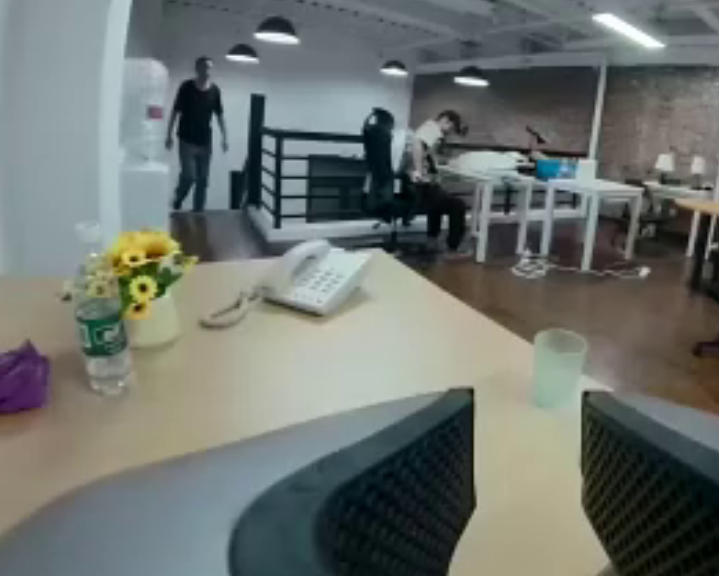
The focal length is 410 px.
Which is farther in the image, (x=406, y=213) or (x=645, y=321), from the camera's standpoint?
(x=406, y=213)

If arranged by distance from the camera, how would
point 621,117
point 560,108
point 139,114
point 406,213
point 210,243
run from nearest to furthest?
1. point 139,114
2. point 406,213
3. point 210,243
4. point 621,117
5. point 560,108

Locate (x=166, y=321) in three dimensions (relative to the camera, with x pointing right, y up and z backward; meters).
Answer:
(-0.320, -0.060, -0.727)

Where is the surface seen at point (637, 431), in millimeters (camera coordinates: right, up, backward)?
(53, -32, -71)

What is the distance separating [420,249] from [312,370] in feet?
9.473

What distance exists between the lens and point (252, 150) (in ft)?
14.010

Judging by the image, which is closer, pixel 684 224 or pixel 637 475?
pixel 637 475

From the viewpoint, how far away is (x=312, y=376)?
668 millimetres

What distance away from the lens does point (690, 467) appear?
2.16 inches

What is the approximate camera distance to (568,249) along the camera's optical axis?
3714 mm

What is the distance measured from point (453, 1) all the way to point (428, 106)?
1.605m

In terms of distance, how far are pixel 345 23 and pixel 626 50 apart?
3.814 m

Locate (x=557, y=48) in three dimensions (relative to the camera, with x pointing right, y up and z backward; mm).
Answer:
(2546, 3288, -4599)

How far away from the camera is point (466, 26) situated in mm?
4623

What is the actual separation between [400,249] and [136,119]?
7.247ft

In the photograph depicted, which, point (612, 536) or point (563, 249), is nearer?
point (612, 536)

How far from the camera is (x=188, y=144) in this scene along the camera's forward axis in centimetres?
419.6

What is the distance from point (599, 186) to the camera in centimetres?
308.2

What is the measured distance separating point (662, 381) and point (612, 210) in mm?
3589

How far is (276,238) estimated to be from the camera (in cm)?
374.3

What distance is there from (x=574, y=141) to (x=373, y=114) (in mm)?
3412

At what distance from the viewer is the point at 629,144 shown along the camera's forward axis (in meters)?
4.215

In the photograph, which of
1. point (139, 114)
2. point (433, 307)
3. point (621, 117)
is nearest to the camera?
point (433, 307)
